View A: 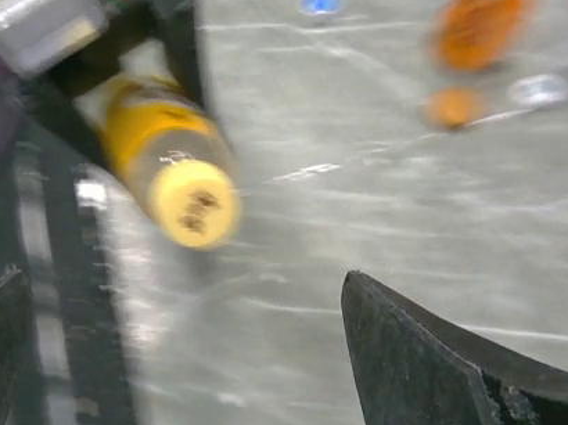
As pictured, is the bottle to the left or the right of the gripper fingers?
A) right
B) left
A
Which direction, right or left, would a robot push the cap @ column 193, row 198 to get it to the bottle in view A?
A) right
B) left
A
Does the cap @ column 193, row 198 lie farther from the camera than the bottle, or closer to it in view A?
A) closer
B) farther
A
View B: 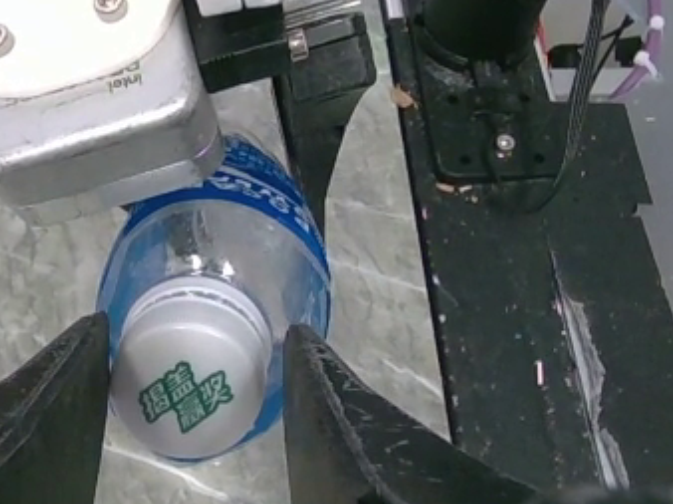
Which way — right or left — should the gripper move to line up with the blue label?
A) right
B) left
A
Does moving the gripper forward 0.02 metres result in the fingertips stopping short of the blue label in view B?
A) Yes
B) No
A
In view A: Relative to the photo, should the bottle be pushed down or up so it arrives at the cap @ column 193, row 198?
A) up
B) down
B
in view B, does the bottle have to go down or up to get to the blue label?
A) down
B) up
B
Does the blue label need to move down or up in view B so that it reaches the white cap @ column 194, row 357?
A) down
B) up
A
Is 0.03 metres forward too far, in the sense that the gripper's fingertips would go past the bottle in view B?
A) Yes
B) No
A
